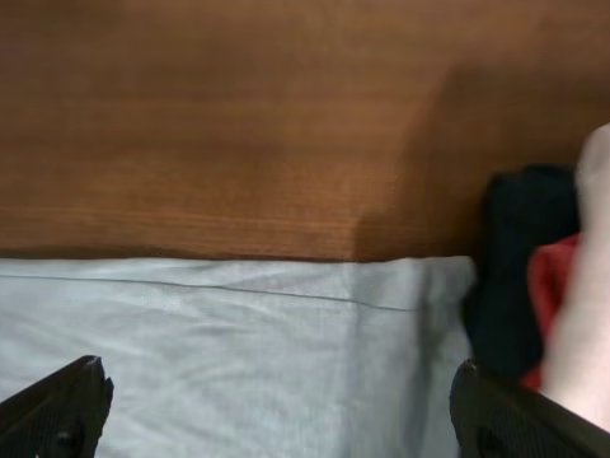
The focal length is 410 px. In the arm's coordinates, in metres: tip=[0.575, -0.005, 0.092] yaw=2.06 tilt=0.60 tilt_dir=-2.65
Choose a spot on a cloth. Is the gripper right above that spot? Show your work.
Cloth: pixel (276, 358)
Where the gripper would land: (280, 339)
Error right in the picture ≈ -0.002 m
Error up in the picture ≈ -0.008 m
Picture right, in the arm's axes = (cos(yaw), sin(yaw)) = (cos(2.06), sin(2.06)) = (-0.470, 0.883)
Picture up, in the arm's axes = (-sin(yaw), cos(yaw)) = (-0.883, -0.470)
Move = error right × picture right + error up × picture up = -0.002 × (-0.470, 0.883) + (-0.008) × (-0.883, -0.470) = (0.008, 0.002) m
New position = tip + move = (0.575, -0.005) + (0.008, 0.002) = (0.583, -0.003) m
Distance to move = √(0.008² + 0.002²) = 0.008 m
Lined up (within 0.02 m)? 0.008 < 0.02, so yes
